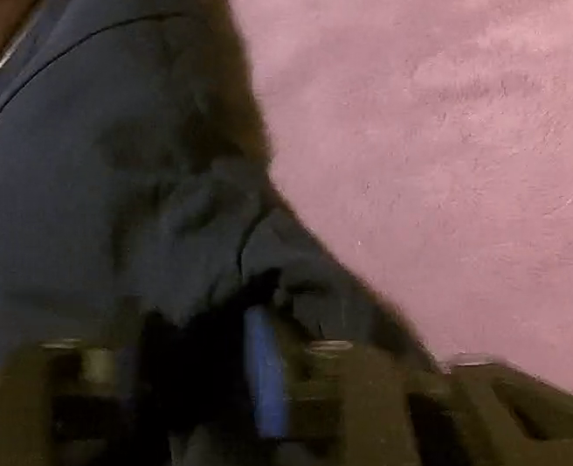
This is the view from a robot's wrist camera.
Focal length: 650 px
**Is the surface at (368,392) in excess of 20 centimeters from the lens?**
no

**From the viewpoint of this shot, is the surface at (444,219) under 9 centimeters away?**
no

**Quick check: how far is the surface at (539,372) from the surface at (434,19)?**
approx. 11.0 centimeters

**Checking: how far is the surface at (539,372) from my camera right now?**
approx. 13.0 centimeters

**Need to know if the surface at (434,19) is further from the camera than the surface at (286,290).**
yes

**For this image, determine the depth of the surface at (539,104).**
approx. 15.5 centimeters

